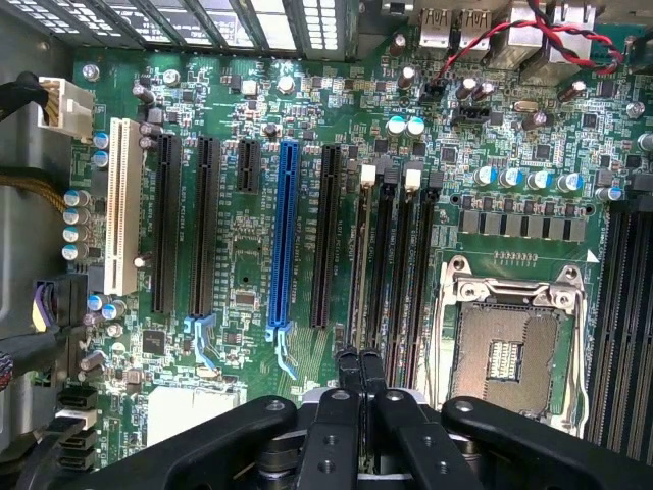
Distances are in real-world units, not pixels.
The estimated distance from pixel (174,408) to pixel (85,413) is 5 cm.
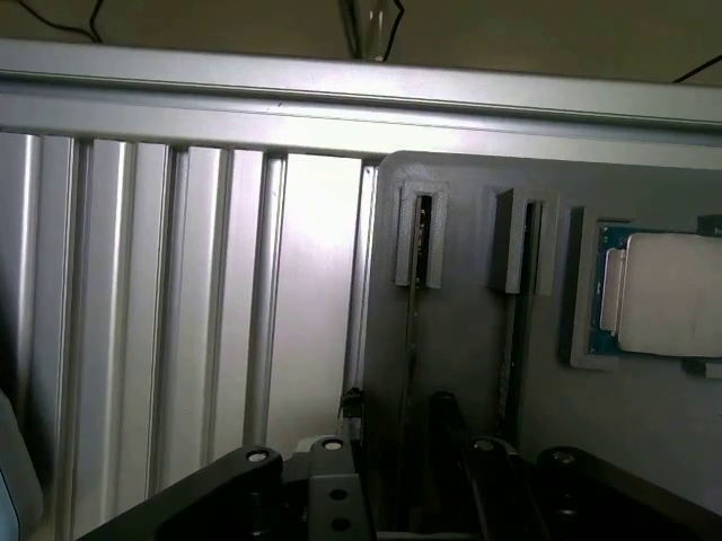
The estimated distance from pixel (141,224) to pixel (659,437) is 22 cm.
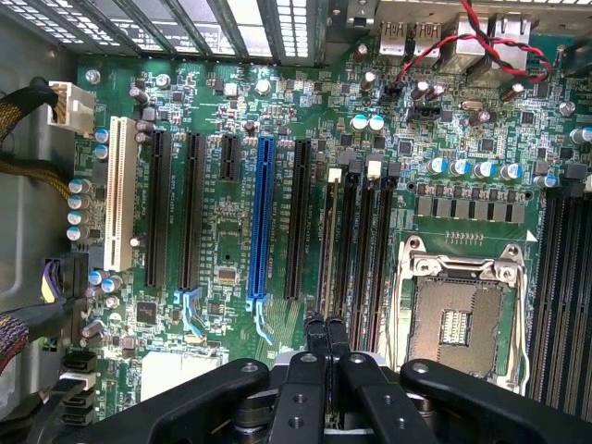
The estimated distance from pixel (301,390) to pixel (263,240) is 12 cm.
